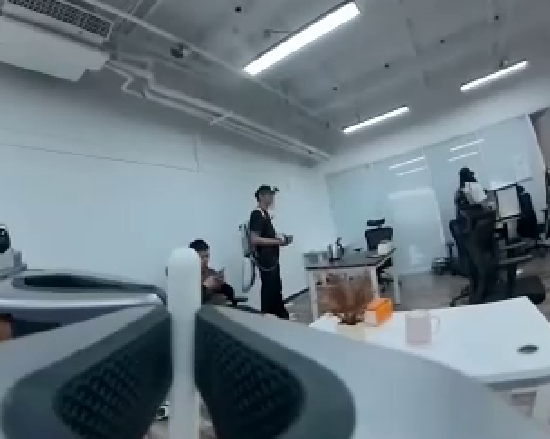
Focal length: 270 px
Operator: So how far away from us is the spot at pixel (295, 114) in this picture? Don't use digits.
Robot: five hundred forty-three centimetres
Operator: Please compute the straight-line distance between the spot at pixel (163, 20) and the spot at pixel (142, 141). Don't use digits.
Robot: one hundred forty-two centimetres
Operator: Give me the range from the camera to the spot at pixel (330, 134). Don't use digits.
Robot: six hundred forty-one centimetres
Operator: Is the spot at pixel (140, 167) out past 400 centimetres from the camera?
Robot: no
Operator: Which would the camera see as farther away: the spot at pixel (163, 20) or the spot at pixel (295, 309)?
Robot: the spot at pixel (295, 309)
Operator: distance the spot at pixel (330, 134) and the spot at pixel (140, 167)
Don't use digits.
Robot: four hundred eighty-six centimetres
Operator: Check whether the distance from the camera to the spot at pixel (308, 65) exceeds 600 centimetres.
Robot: no
